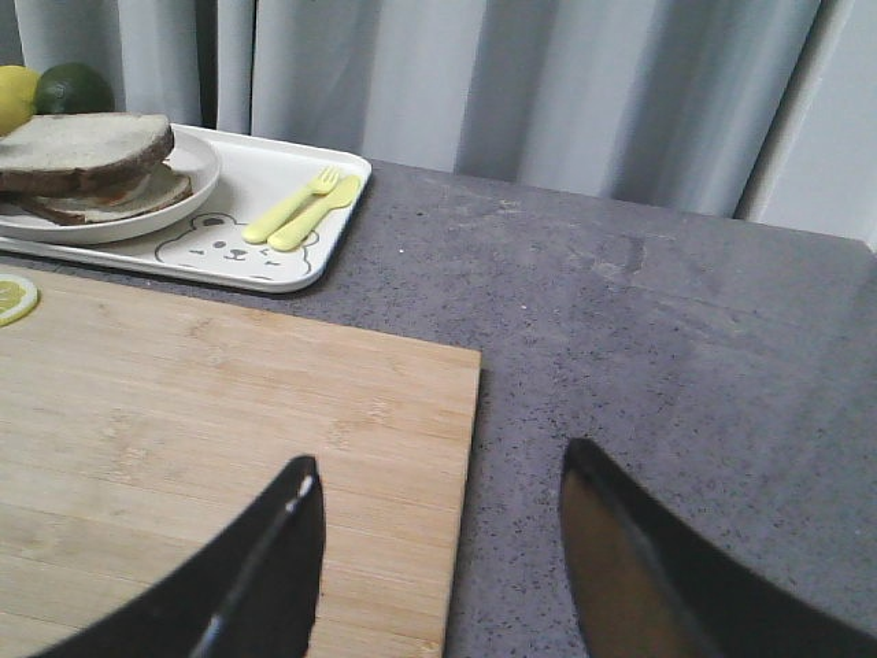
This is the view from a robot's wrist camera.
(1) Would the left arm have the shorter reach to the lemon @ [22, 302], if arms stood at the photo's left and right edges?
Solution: yes
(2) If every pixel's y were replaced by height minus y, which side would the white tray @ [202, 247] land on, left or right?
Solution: left
